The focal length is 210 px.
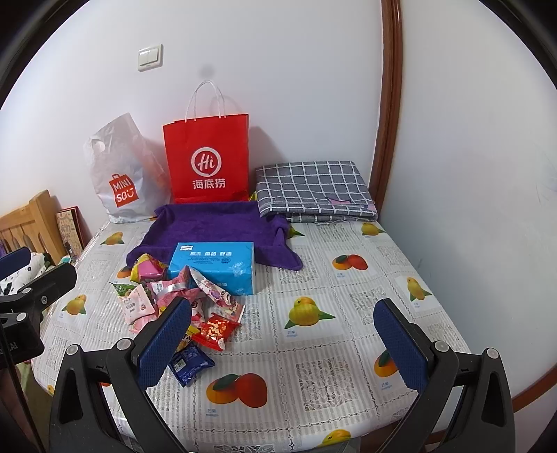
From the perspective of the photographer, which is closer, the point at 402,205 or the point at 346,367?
the point at 346,367

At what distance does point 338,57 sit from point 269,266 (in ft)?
2.215

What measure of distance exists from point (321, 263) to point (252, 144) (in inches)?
17.27

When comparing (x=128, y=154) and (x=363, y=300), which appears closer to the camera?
(x=363, y=300)

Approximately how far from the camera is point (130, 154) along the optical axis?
42.6cm

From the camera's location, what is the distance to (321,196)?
0.608m

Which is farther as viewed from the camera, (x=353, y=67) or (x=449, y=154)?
(x=353, y=67)

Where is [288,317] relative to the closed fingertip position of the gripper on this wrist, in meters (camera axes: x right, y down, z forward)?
(0.008, 0.097, 0.209)

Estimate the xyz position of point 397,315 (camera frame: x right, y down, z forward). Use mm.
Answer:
(54, 37, 87)

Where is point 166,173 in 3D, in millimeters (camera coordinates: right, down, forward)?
(-378, -206, 600)

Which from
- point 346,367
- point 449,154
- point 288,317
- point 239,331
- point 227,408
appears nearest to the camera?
point 227,408

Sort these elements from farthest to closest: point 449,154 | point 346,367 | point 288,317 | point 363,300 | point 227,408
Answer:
point 449,154 → point 363,300 → point 288,317 → point 346,367 → point 227,408

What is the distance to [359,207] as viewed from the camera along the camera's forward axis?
58.8 cm

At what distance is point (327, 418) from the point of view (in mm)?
201

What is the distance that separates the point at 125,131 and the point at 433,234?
89.6 centimetres

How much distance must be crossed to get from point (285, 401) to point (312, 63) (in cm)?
81.4

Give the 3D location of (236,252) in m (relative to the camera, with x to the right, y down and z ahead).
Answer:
(-0.083, 0.028, 0.377)

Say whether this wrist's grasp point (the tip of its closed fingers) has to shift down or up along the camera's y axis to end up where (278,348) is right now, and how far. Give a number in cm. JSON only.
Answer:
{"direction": "down", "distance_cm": 12.9}

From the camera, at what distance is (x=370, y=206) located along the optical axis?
598mm

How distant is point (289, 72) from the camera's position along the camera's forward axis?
51.7 cm

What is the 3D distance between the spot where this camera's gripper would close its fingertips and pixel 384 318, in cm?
6.1

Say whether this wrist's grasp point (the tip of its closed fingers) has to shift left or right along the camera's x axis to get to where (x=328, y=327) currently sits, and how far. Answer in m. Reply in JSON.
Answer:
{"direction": "right", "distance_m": 0.073}

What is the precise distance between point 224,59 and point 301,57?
238mm

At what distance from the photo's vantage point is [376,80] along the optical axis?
54.6 cm

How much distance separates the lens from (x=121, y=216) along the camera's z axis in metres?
0.532

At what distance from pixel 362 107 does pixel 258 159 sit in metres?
0.405

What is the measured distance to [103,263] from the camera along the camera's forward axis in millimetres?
395
